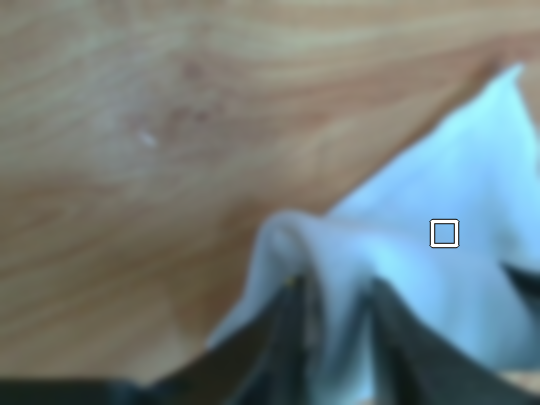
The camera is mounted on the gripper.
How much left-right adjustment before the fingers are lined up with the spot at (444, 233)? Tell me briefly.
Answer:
4.3cm right.
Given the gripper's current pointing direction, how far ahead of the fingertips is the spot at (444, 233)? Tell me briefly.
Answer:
It's 5.1cm.
